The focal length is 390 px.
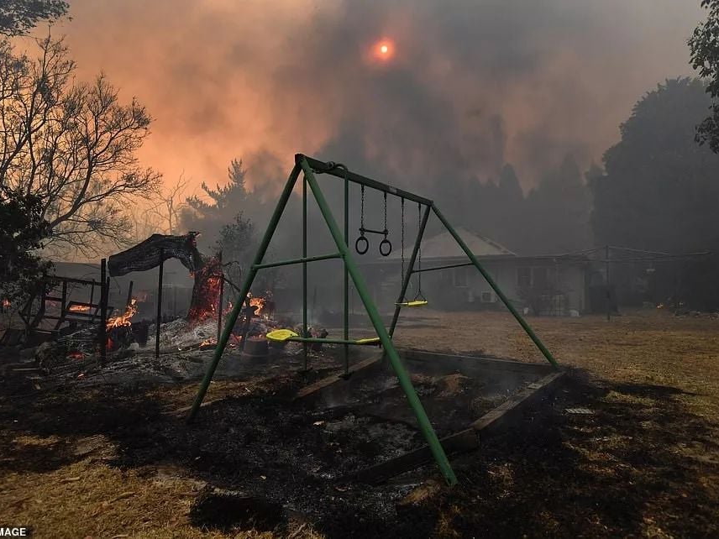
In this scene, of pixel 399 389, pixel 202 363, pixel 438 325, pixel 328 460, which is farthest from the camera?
pixel 438 325

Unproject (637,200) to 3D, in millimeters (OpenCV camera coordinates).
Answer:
(25657, -6419, 35674)

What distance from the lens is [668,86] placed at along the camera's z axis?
37.5 metres

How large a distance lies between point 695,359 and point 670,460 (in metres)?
7.06

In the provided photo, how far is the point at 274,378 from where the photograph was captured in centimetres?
748

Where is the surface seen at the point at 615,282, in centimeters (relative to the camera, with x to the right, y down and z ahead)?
(2436, 123, 3678)

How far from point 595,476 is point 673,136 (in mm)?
42998

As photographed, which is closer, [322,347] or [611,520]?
[611,520]

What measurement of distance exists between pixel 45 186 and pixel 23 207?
1075 cm

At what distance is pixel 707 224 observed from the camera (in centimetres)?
3152

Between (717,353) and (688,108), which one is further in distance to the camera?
(688,108)

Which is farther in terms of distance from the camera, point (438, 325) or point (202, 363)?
point (438, 325)

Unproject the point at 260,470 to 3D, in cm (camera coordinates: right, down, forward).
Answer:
(-101, 205, 395)

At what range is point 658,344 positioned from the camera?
38.1 feet

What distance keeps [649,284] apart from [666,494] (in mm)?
36371

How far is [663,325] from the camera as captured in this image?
1741cm

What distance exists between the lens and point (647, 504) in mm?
3114

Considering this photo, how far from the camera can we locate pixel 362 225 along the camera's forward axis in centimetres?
616

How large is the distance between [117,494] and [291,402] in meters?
2.56

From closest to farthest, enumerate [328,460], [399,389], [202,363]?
[328,460] < [399,389] < [202,363]

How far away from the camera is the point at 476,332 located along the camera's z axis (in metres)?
15.8

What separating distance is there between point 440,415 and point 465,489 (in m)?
2.42

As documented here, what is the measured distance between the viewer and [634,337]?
13446 mm
